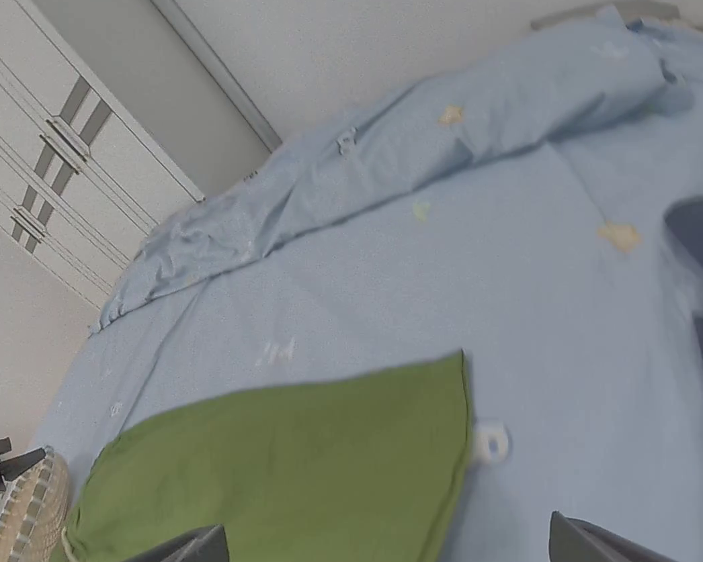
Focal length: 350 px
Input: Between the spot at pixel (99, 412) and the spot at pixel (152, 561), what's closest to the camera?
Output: The spot at pixel (152, 561).
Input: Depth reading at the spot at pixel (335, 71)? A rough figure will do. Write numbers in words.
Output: One hundred thirty-three centimetres.
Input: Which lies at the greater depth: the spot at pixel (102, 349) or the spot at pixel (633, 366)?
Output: The spot at pixel (102, 349).
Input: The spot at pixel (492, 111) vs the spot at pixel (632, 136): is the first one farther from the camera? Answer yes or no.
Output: Yes.
